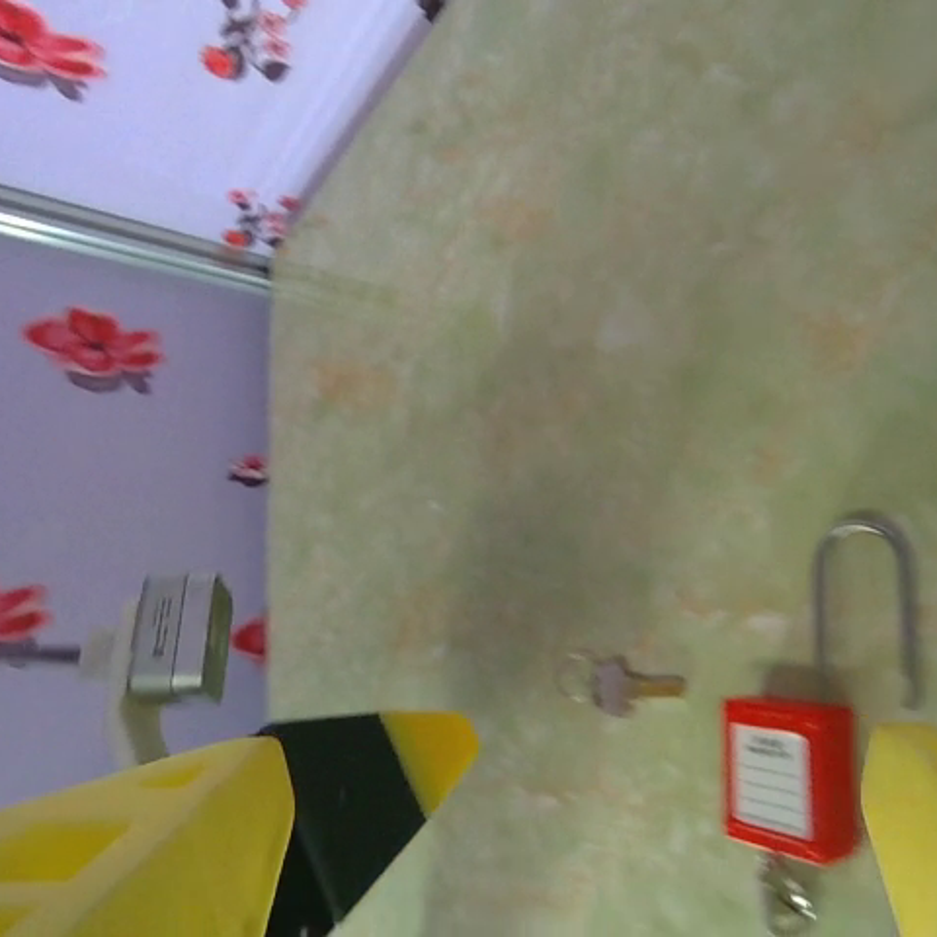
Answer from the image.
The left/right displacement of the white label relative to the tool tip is 6.5 cm right.
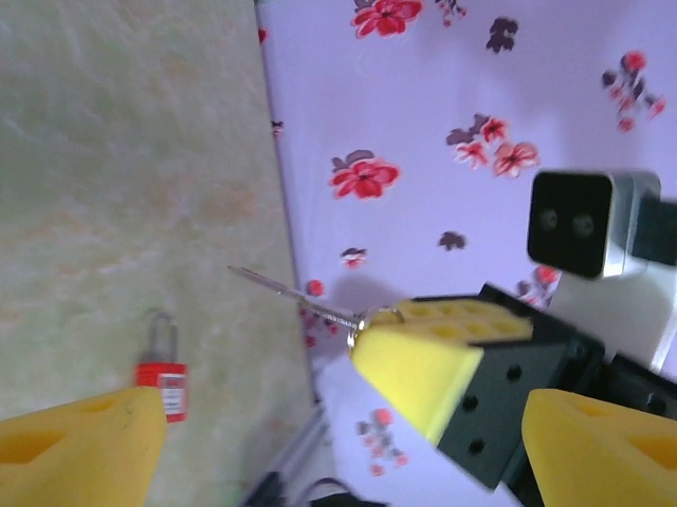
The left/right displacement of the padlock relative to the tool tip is 14.1 cm left.
